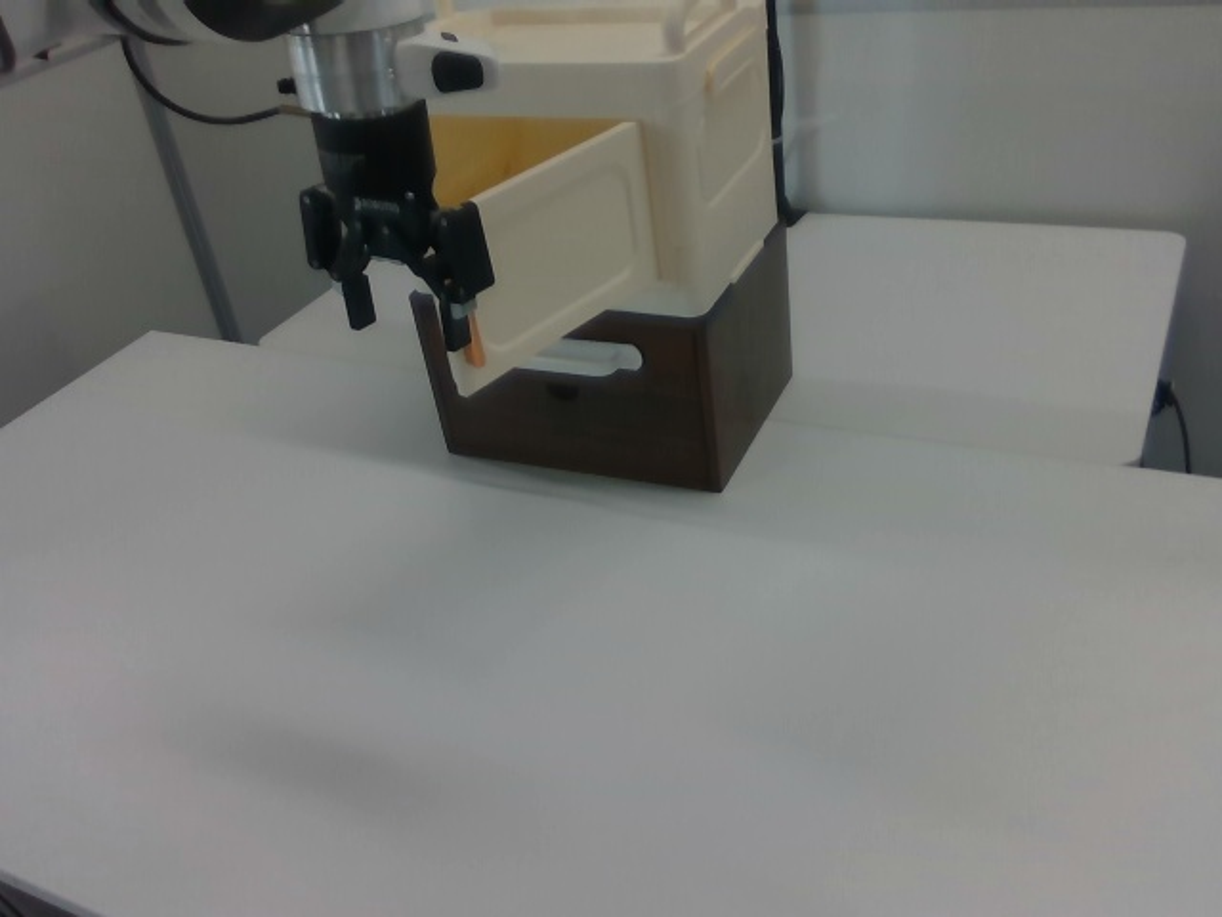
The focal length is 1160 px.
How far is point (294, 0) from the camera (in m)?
0.639
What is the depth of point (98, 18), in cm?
68.0
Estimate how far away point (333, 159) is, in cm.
75.0
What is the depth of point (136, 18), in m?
0.659
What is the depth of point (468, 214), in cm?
76.5
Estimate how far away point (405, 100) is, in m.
0.746
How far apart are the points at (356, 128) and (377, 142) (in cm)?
1.5
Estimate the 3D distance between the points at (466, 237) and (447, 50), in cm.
11.8
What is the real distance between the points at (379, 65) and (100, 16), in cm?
16.1
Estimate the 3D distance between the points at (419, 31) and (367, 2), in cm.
4.3
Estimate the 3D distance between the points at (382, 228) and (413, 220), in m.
0.023
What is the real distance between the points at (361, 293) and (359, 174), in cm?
12.4
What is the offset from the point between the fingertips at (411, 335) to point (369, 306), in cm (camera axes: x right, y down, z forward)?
-3.5, -2.3, 2.0
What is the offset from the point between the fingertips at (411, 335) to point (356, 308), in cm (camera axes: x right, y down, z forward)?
-4.2, -2.1, 0.8
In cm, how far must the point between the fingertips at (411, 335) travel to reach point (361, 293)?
5.1
